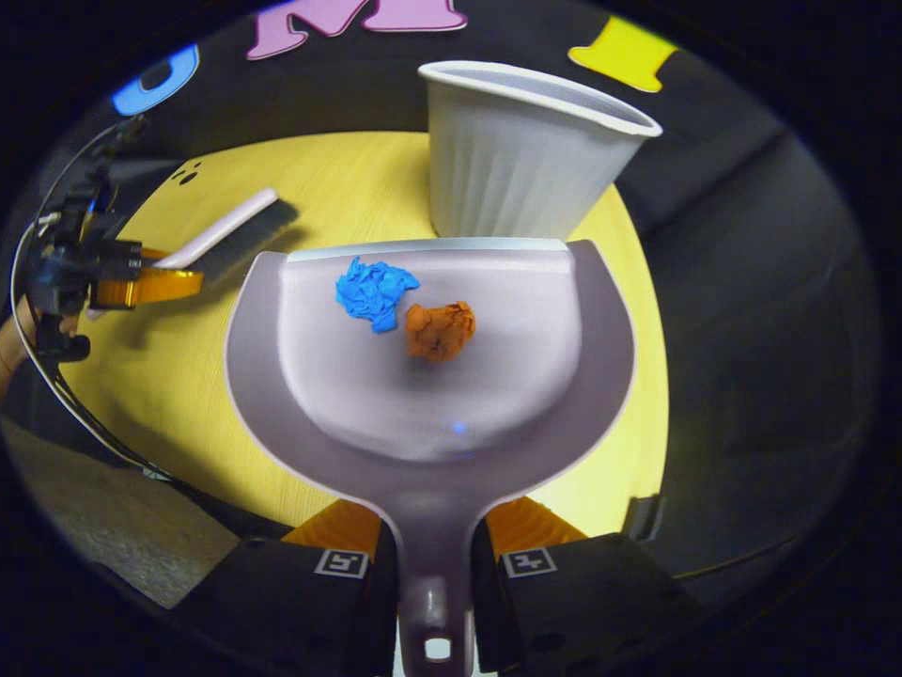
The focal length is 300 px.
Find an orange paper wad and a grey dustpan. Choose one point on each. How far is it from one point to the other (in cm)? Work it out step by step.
Orange paper wad: at (440, 329), depth ≈ 16.5 cm
Grey dustpan: at (430, 404), depth ≈ 15.9 cm
Offset in the image plane ≈ 4.7 cm
Depth offset = 16.5 - 15.9 = 0.6 cm
Total distance = √(offset in the image plane² + depth offset²) = √(4.7² + 0.6²) = 4.7 cm
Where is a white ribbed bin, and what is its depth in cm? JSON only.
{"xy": [524, 150], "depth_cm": 17.5}
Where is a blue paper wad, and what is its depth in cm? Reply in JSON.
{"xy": [374, 292], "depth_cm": 17.1}
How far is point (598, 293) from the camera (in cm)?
15.2
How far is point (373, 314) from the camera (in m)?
0.170
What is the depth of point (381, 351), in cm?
16.8
